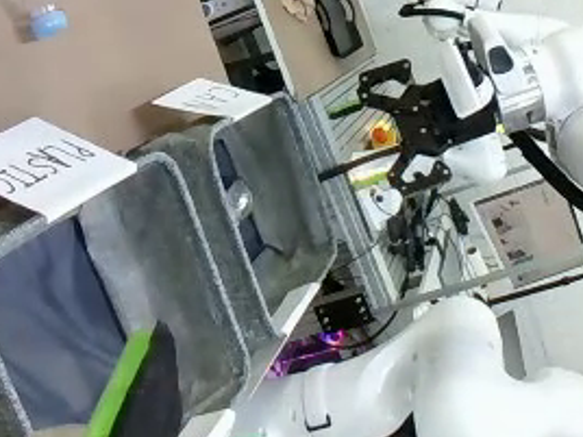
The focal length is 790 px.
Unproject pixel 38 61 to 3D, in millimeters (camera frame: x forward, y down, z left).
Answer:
(682, -139, 231)

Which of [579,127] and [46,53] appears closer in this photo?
[46,53]

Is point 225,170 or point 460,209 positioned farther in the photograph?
point 460,209

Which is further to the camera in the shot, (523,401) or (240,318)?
(523,401)

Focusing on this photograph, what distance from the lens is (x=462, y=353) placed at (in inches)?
35.50

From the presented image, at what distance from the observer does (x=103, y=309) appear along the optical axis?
0.670m

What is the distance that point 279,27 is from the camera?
2.050m

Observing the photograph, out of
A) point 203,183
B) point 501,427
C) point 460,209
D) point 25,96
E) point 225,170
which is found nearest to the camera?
point 25,96

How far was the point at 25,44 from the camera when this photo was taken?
671mm

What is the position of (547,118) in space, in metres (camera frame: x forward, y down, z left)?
(0.796, -0.103, -0.269)

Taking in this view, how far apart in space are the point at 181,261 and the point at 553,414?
48.7 cm

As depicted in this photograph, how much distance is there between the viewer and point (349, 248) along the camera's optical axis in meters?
2.169

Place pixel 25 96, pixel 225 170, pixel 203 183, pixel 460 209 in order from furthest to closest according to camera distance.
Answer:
1. pixel 460 209
2. pixel 225 170
3. pixel 203 183
4. pixel 25 96

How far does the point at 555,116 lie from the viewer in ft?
2.605

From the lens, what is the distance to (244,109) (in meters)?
0.829

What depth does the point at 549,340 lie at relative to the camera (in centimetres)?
350.6

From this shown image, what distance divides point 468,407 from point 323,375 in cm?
20.7

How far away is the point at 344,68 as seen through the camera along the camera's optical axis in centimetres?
247.9

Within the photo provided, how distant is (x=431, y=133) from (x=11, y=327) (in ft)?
1.544

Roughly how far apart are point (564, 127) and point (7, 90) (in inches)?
21.81

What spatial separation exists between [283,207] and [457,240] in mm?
1831

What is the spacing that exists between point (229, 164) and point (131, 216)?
321mm

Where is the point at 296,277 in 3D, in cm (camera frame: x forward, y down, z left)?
(97.3, 7.3, -0.6)
